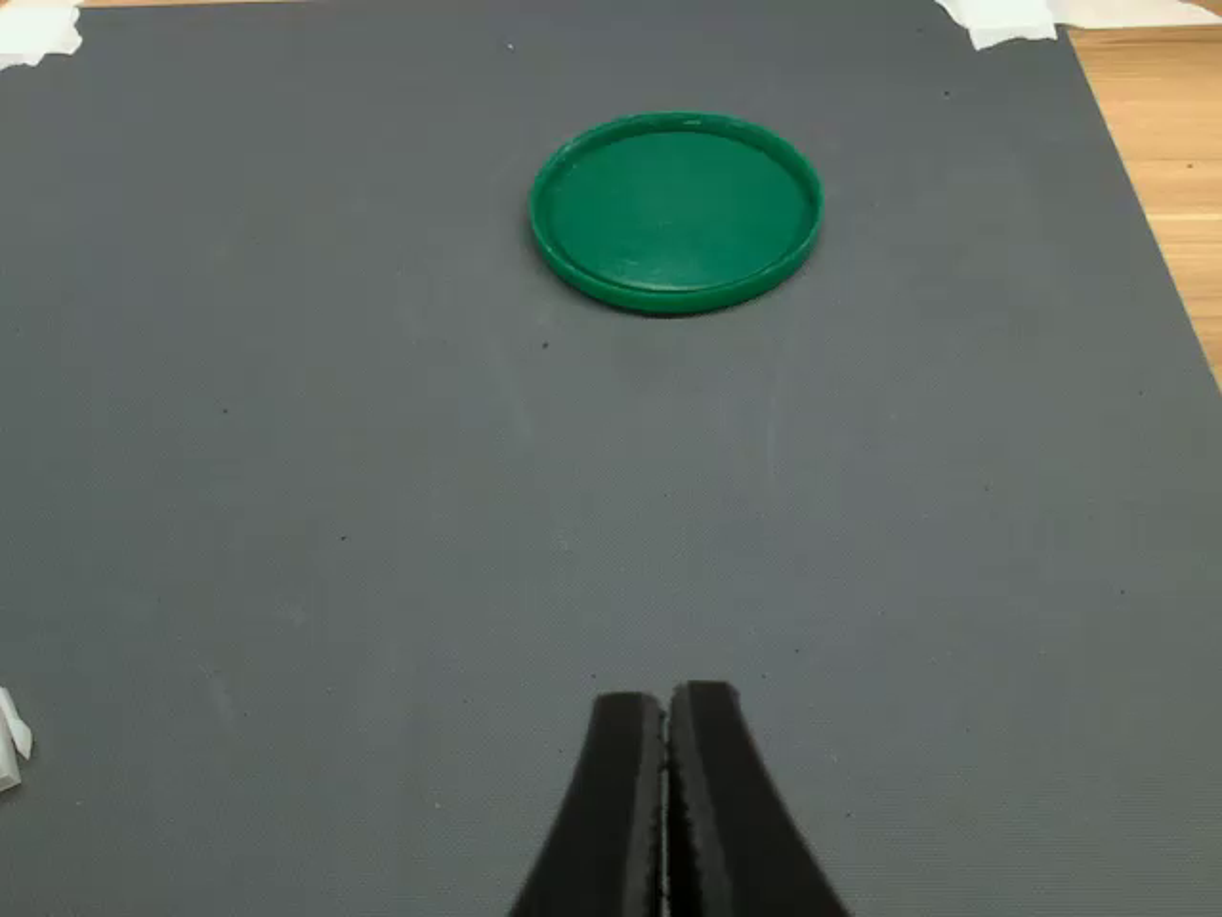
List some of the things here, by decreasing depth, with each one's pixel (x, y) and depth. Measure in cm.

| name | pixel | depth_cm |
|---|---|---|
| green plastic lid | [650, 213] | 35.4 |
| gray mat | [333, 522] | 28.5 |
| white plastic object | [16, 736] | 24.5 |

